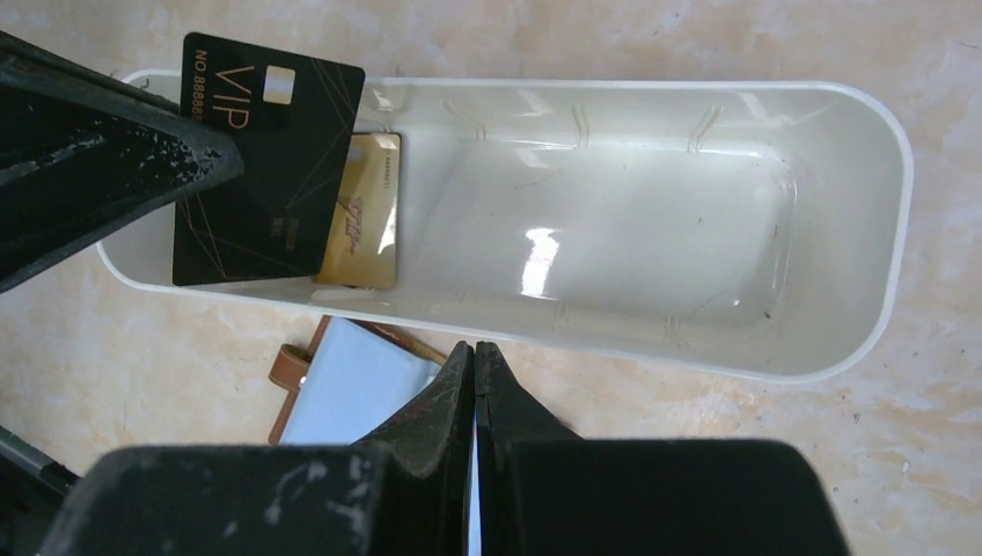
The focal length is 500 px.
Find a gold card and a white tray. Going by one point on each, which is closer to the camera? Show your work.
Gold card: at (359, 255), depth ≈ 28.8 cm
White tray: at (652, 220), depth ≈ 25.3 cm
Comparison: 25.3 < 28.8
Answer: white tray
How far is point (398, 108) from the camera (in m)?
0.251
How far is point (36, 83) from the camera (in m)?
0.112
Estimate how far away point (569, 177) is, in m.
0.262
